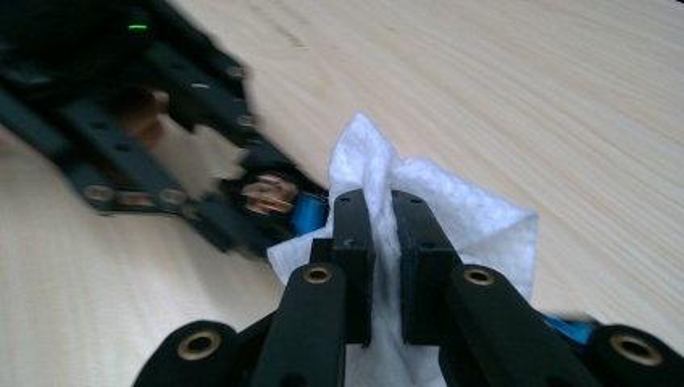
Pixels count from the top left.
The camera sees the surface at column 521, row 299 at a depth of 6.1 cm.
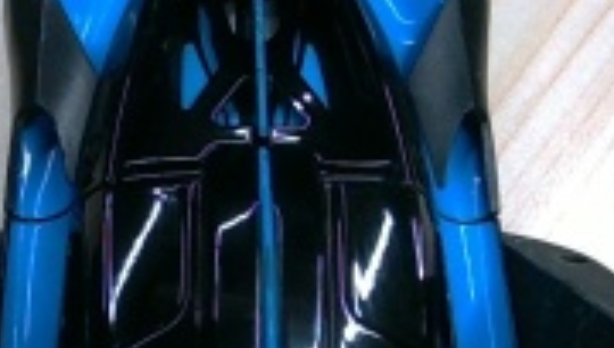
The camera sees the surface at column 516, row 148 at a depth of 12.9 cm.
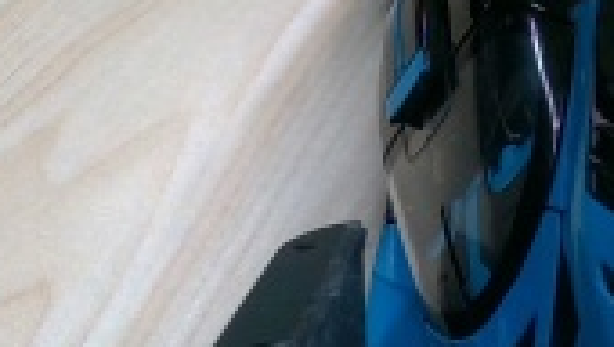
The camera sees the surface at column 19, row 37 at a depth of 18.5 cm.
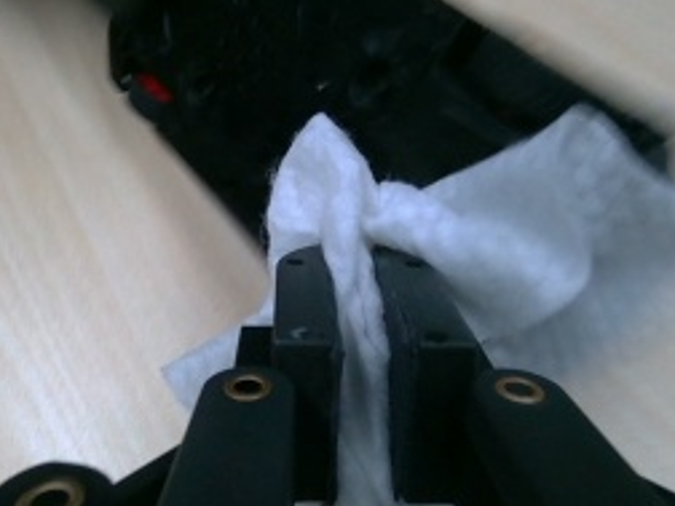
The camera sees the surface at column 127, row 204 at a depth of 16.0 cm.
